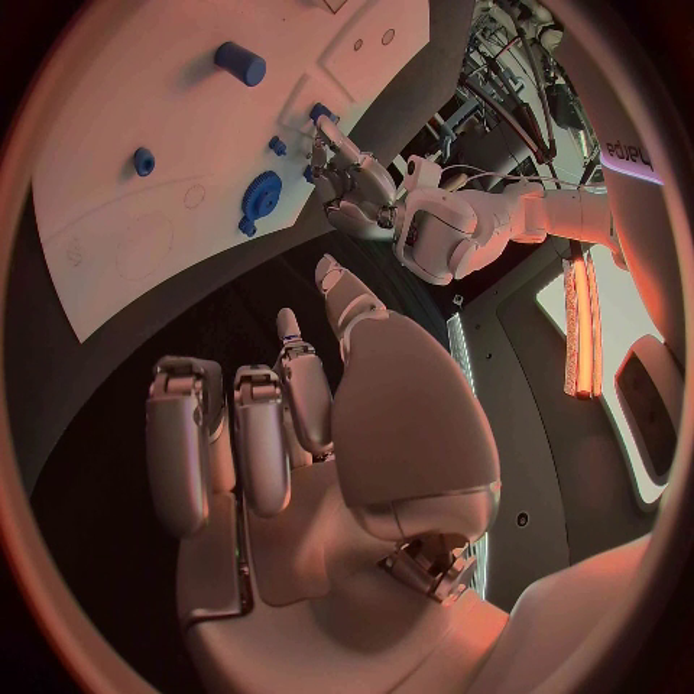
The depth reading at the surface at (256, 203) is 21 cm.
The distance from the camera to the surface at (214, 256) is 24 cm.
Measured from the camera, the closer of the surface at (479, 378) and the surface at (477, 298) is the surface at (479, 378).
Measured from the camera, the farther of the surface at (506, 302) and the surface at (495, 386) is the surface at (506, 302).
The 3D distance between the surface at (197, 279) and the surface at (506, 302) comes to 278 cm.
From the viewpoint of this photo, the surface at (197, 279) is 24 cm away.
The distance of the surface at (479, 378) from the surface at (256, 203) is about 211 cm.
